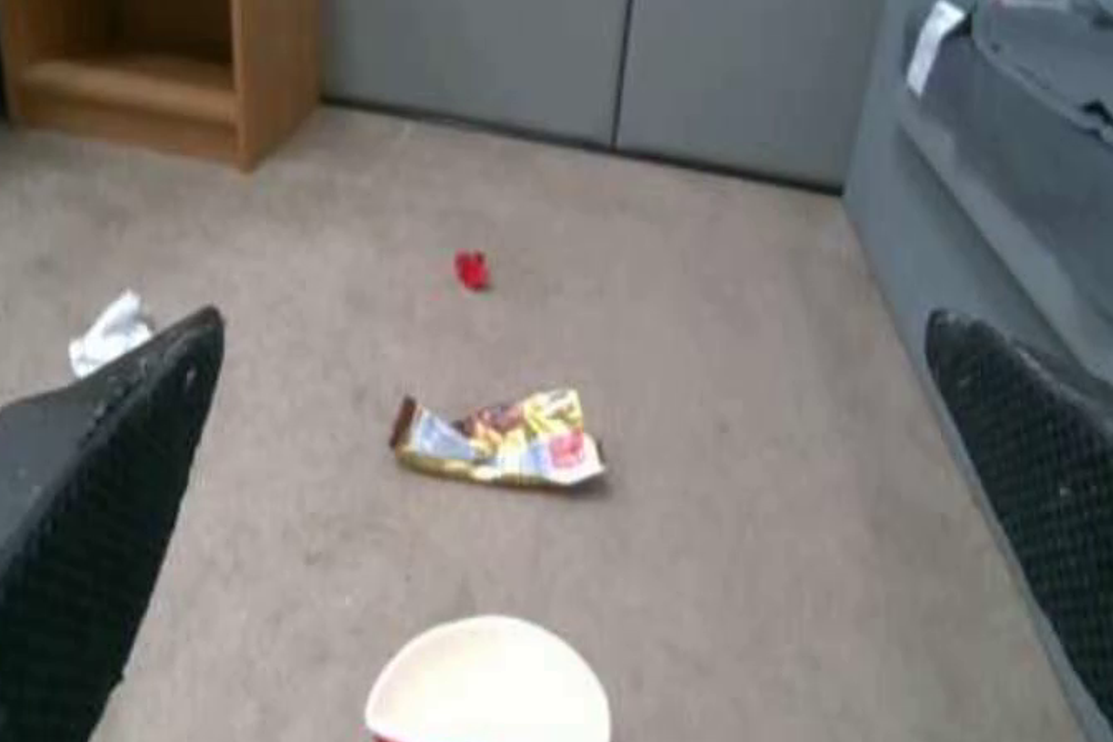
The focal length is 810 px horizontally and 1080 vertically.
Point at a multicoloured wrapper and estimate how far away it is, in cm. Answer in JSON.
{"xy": [530, 443], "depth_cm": 76.0}
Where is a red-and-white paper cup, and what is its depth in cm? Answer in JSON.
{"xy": [506, 691], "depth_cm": 43.7}
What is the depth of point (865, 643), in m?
0.618
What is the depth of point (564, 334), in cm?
93.4
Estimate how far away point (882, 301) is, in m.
1.104
